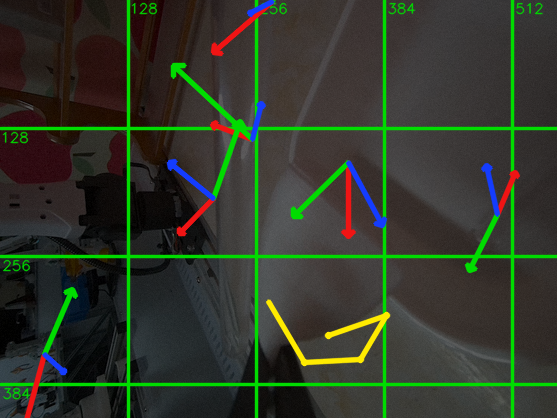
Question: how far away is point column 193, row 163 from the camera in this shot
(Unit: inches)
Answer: 16.2 inches

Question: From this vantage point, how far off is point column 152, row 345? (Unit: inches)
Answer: 22.3 inches

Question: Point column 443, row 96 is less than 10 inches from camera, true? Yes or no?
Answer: Yes

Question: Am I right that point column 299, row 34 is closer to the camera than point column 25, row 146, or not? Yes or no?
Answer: Yes

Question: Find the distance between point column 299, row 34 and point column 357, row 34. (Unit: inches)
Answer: 4.6 inches

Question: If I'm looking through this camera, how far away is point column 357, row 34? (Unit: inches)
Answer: 6.2 inches

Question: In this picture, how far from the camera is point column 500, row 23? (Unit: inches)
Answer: 5.8 inches

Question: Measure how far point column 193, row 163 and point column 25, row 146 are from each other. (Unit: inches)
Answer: 16.8 inches

